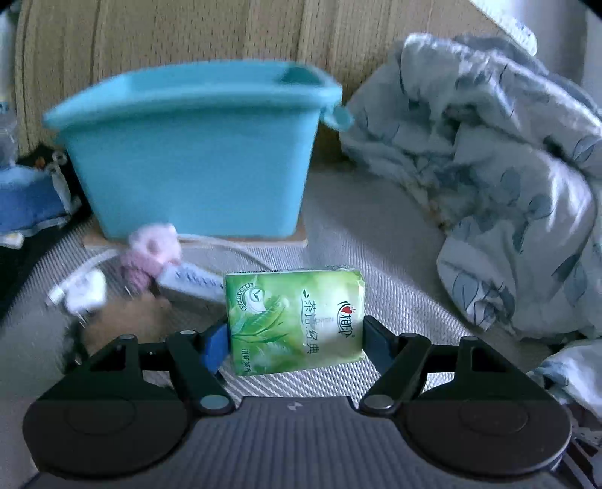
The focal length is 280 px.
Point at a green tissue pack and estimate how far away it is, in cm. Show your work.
Pixel: (295, 319)
Endpoints: (229, 325), (363, 315)
Apparent size = sqrt((363 - 229)**2 + (325 - 315)**2) = 134 px
True size ~ 6.2 cm
Distance = focal length * true size / apparent size = 280 * 6.2 / 134 = 13.0 cm
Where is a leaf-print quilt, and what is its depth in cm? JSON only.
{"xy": [494, 141], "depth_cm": 20.9}
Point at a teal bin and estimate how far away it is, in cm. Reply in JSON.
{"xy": [205, 148], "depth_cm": 19.9}
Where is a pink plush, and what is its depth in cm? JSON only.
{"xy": [155, 246], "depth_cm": 20.9}
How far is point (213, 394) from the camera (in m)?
0.063
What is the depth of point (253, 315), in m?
0.123
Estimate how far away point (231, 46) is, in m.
0.338
